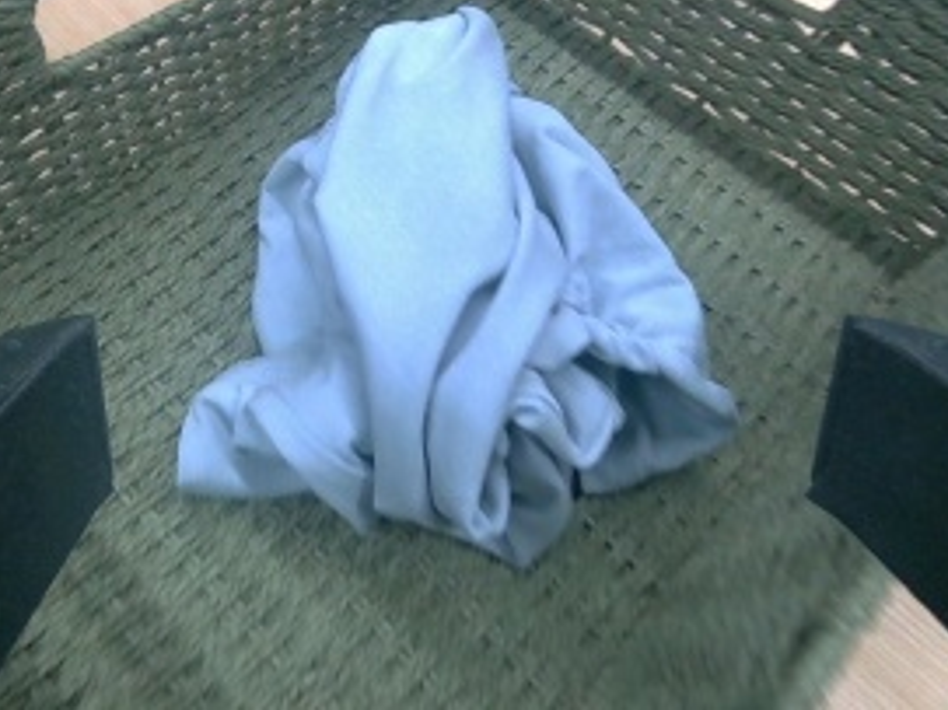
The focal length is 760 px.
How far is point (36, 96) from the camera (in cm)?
25.1
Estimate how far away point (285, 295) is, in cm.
24.1
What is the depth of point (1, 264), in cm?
28.9
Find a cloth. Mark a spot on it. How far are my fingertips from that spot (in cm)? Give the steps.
Where the fingertips would meet: pixel (454, 334), depth ≈ 11.2 cm
Cloth: pixel (474, 386), depth ≈ 17.8 cm
Ahead = object depth − fingertip depth = 17.8 − 11.2 = 6.6 cm
Right of the fingertips ≈ 1.0 cm
Down from the fingertips ≈ 1.6 cm
Total distance = √(ahead² + right² + down²) = √(6.6² + 1.0² + 1.6²) = 6.9 cm
